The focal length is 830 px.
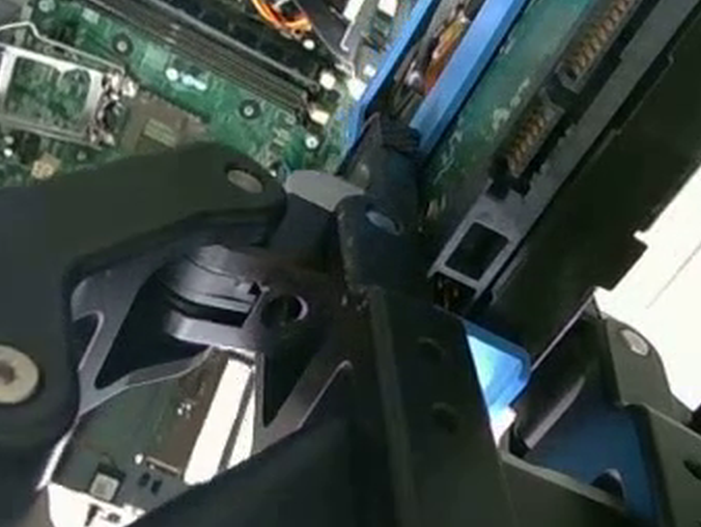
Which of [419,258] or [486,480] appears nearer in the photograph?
[486,480]

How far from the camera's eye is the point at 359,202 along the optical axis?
5.01 inches

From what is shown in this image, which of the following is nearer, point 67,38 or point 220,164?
point 220,164

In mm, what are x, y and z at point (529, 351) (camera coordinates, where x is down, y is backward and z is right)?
(14, -132, 29)

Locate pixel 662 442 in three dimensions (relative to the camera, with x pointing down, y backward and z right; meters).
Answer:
(0.022, -0.098, 0.038)

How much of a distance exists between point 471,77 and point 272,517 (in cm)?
9.5

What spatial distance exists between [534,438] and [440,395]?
45 millimetres

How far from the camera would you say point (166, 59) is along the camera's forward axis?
17.71 inches

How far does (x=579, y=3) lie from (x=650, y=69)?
0.050 ft

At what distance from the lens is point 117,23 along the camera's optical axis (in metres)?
0.44

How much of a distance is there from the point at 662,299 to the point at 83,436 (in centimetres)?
35.3

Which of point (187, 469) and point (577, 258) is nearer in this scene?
point (577, 258)

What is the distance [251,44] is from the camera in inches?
16.19

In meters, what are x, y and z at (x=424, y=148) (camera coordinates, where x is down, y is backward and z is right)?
(-0.022, -0.155, 0.014)

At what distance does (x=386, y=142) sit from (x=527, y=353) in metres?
0.05

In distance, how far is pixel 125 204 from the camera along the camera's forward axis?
9.9 centimetres

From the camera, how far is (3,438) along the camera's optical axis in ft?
0.22

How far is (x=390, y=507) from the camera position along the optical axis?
0.237ft

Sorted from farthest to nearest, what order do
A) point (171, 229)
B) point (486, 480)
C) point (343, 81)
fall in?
point (343, 81), point (171, 229), point (486, 480)

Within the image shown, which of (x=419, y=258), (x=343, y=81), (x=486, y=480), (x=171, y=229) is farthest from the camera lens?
(x=343, y=81)

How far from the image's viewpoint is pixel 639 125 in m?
0.11

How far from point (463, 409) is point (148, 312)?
0.04 m

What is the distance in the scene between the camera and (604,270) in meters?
0.12
